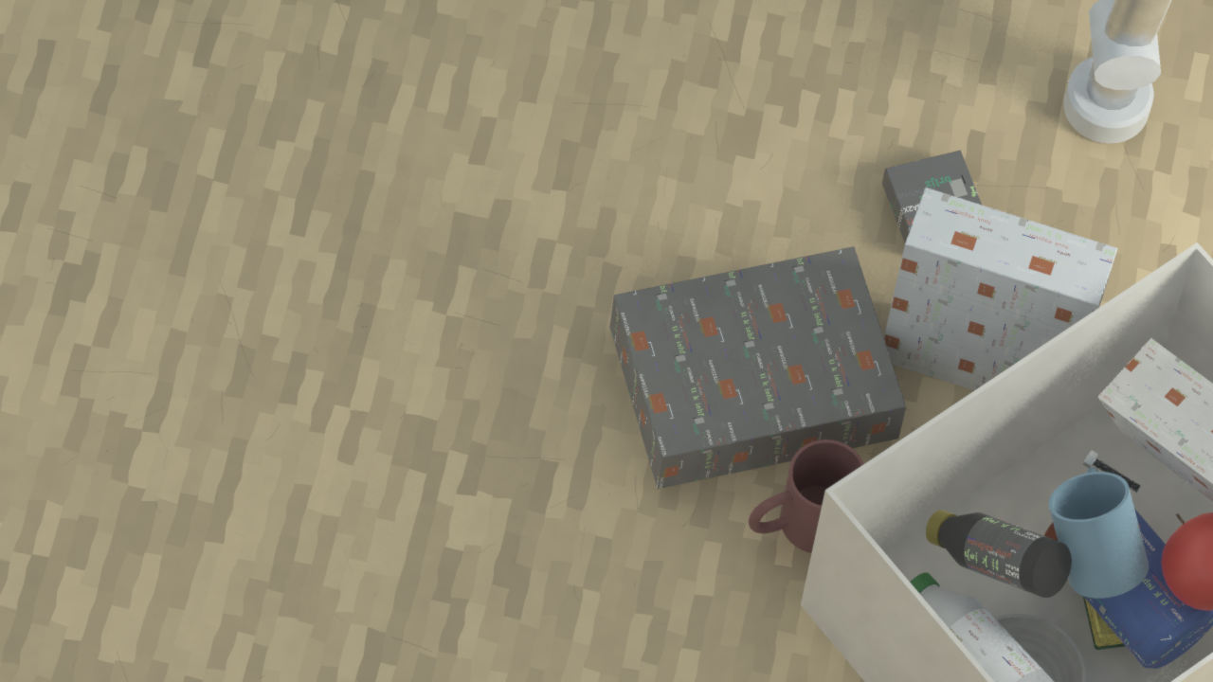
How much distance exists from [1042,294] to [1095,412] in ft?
0.685

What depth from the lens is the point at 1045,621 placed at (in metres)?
4.113

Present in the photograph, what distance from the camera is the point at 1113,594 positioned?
13.149 ft

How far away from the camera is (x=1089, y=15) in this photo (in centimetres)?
430.2

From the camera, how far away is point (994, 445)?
4134mm

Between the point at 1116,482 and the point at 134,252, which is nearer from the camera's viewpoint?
the point at 1116,482

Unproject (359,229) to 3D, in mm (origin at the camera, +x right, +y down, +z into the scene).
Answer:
(-218, -98, 4290)

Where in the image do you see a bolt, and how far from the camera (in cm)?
(1100, 465), 404.4 cm

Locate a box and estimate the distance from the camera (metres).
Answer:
[755,366], 4.178 metres

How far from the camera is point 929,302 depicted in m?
4.144

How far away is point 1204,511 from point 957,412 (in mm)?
318

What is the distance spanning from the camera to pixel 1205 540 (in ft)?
13.085

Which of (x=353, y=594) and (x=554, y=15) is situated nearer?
(x=353, y=594)

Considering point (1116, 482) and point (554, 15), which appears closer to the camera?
point (1116, 482)

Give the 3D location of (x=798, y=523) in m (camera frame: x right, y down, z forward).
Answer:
(0.163, 0.155, 4.130)

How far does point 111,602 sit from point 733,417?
0.553 meters

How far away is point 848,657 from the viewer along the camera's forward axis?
13.491 feet

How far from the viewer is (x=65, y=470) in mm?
4162

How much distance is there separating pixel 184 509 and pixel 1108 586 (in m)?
0.791
